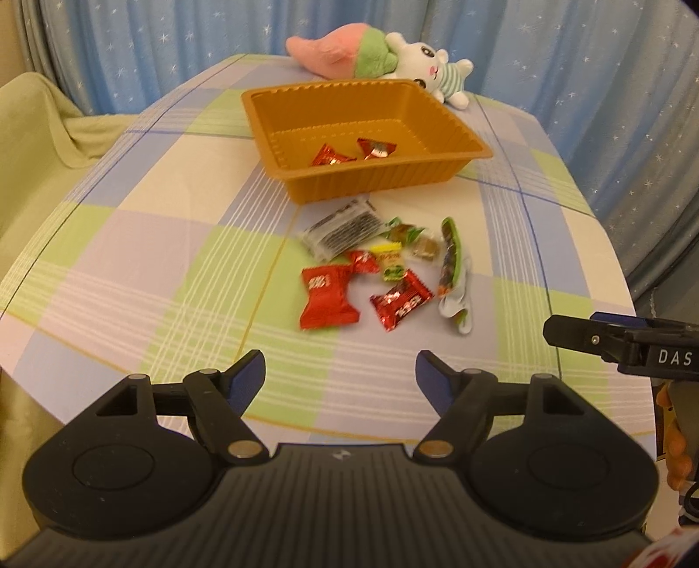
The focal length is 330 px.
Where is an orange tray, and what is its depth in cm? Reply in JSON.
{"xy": [385, 179], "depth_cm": 35.5}
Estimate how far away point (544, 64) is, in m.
0.566
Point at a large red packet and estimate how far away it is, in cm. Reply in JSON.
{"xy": [326, 302], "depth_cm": 25.6}
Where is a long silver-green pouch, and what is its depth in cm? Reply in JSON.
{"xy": [452, 267], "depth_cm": 28.3}
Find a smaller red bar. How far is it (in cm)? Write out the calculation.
Position in the image: (402, 302)
Endpoints: (377, 316), (422, 281)
Apparent span = sqrt((422 - 377)**2 + (316 - 281)**2) = 57 px
Physical span ~ 5.1 cm
Distance = focal length * physical span / apparent span = 330 * 5.1 / 57 = 29.5 cm
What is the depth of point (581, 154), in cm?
76.4
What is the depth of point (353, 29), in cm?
49.0
